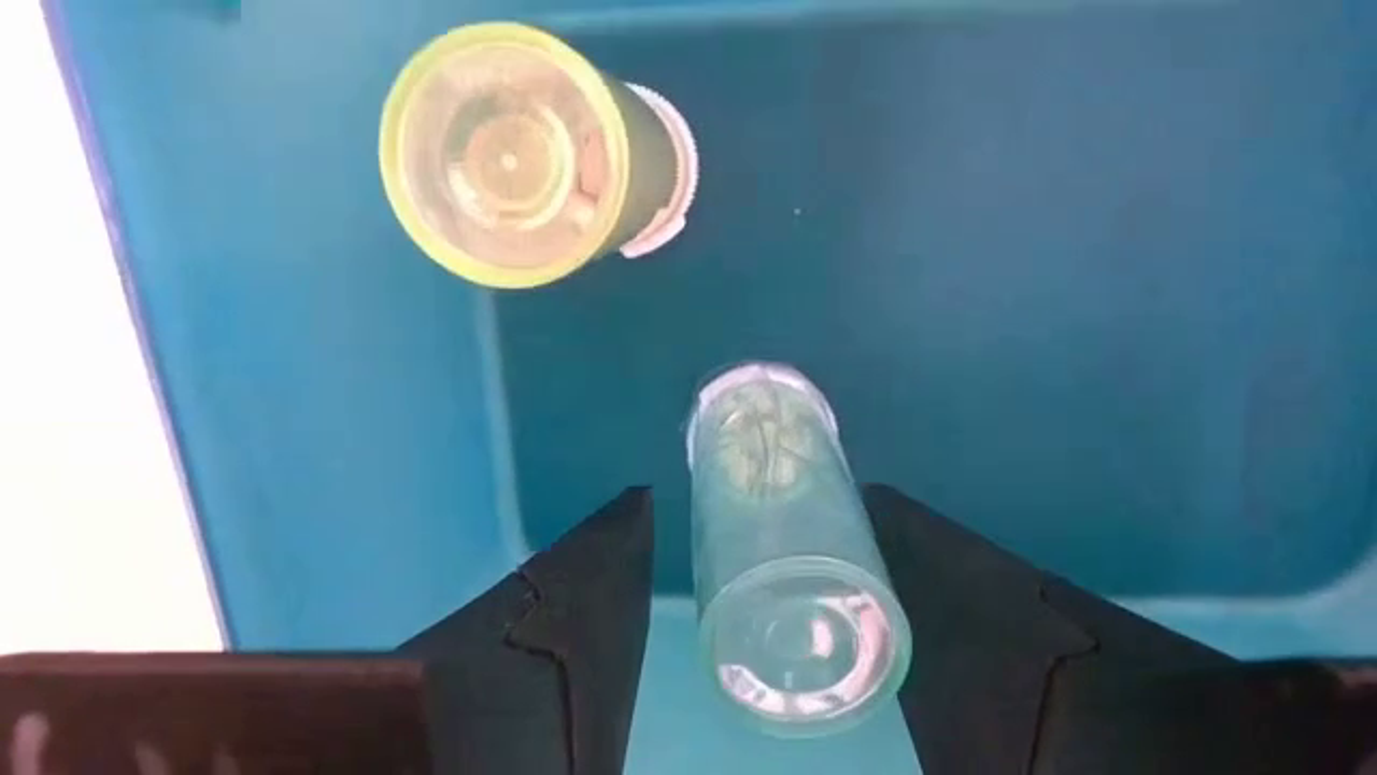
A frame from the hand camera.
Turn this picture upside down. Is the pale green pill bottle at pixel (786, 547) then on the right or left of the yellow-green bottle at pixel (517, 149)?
Left
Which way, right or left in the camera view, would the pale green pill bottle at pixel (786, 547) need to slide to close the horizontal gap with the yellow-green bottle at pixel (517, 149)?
Left
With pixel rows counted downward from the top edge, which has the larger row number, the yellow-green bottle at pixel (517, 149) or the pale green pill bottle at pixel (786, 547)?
The pale green pill bottle
